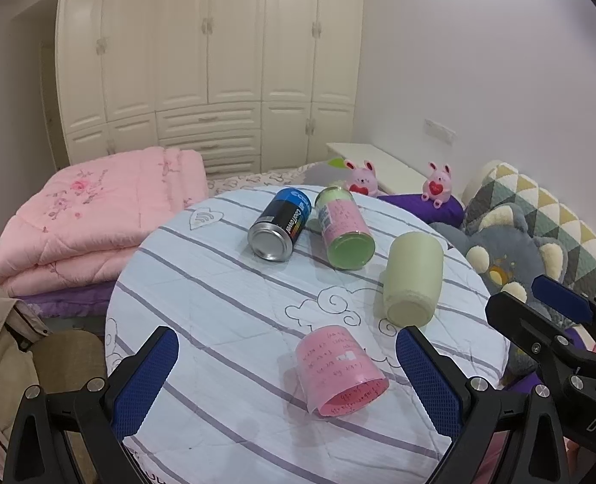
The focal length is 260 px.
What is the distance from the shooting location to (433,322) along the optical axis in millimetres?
286

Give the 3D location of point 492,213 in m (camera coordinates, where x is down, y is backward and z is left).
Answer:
(-0.106, -0.734, -0.679)

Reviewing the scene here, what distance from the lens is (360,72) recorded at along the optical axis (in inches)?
68.91

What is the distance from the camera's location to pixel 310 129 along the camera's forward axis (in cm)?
199.8

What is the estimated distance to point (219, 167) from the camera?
1.95m

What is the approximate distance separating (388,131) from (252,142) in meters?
1.02

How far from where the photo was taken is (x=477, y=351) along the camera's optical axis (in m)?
0.25

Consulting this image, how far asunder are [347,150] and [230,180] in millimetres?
787

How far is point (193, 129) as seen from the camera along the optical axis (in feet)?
5.59

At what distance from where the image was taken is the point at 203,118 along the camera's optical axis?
1.68 meters

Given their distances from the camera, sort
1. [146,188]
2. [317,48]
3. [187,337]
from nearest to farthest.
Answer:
1. [187,337]
2. [146,188]
3. [317,48]

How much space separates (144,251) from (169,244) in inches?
1.68

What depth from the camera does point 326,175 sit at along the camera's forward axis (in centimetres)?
135.5

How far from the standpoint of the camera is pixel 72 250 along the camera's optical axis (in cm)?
60.2

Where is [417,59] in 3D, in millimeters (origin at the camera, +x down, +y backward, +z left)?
(-1090, -1172, -726)

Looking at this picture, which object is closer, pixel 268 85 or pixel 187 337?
pixel 187 337

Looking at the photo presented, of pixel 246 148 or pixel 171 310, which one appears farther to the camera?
pixel 246 148

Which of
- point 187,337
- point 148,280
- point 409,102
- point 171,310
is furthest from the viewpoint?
point 409,102

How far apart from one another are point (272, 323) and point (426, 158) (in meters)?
1.46

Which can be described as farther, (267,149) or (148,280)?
(267,149)

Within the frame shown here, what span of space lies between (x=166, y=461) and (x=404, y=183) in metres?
1.41

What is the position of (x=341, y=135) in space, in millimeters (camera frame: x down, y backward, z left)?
(-909, -2109, -376)

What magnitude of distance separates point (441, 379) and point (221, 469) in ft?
0.61
